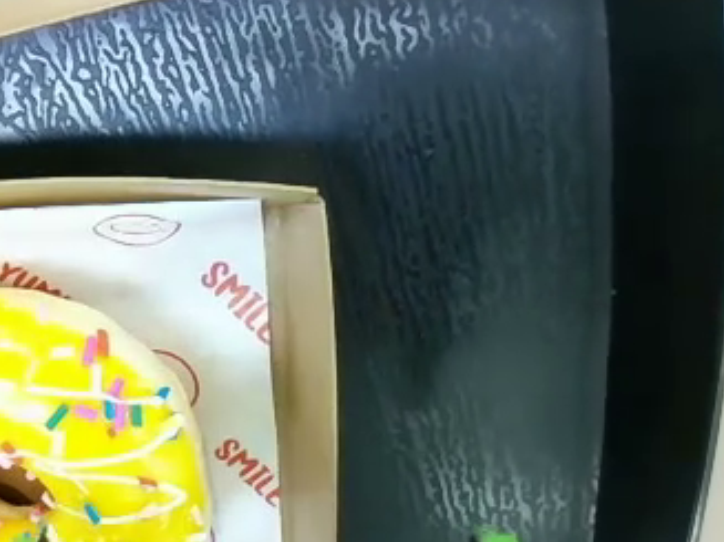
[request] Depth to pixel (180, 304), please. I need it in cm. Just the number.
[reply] 15.4
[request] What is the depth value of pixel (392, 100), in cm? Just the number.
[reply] 16.6
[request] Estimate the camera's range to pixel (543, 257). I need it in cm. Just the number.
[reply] 17.9
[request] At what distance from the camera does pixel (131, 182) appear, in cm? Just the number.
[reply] 15.5
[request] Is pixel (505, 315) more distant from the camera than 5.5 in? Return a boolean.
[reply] True
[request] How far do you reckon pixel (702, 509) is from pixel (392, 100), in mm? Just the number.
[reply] 118
